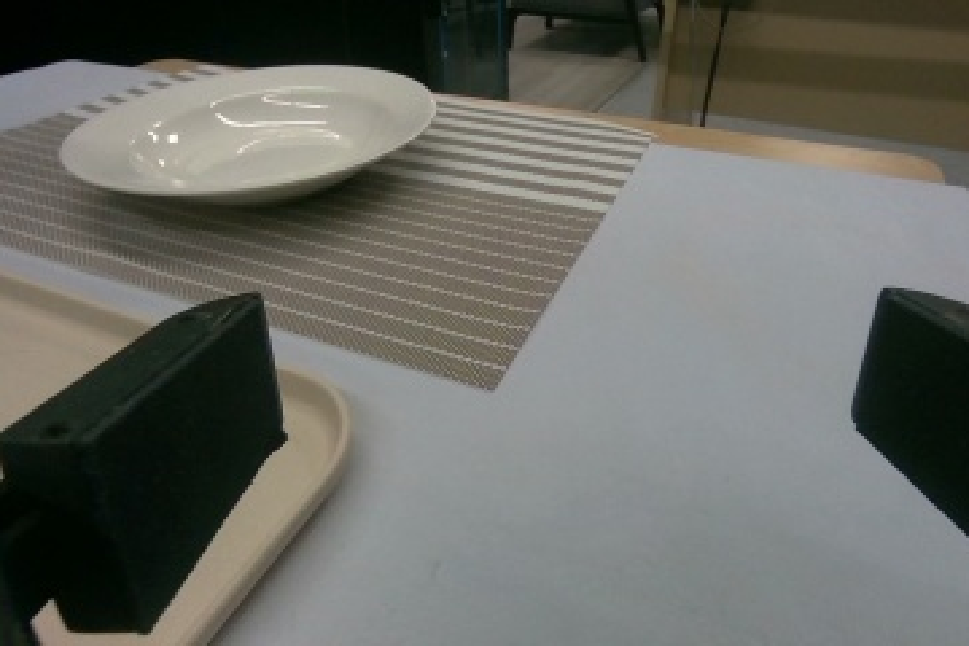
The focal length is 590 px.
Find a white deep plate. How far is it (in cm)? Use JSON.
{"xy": [257, 135], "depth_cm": 40.3}
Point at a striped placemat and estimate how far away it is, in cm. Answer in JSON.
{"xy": [407, 267], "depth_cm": 28.7}
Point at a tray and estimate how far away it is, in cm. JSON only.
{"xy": [36, 335], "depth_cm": 24.3}
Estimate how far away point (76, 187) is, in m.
0.36
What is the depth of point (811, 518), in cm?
17.6
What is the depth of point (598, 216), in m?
0.33
